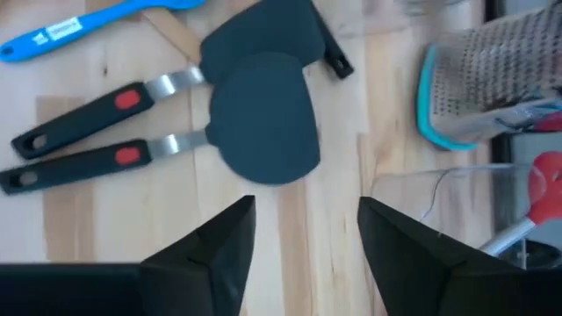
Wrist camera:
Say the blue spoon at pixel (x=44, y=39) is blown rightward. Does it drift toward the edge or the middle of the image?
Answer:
the middle
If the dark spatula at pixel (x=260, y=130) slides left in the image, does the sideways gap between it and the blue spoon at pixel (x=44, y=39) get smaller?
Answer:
yes
